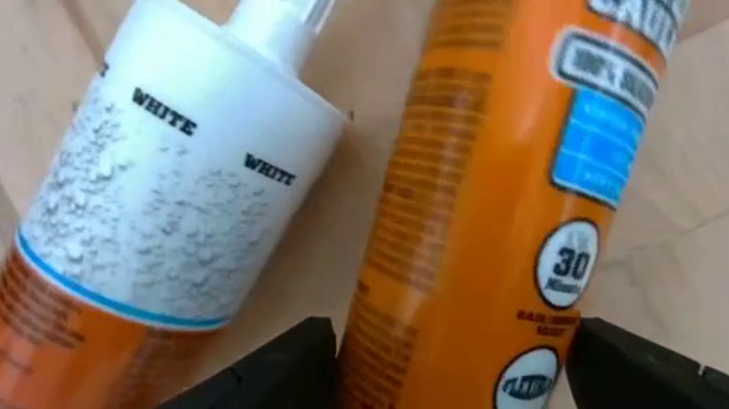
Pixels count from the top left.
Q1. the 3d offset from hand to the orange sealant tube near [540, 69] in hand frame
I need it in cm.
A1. Right by 1.2 cm; up by 5.8 cm; back by 1.7 cm.

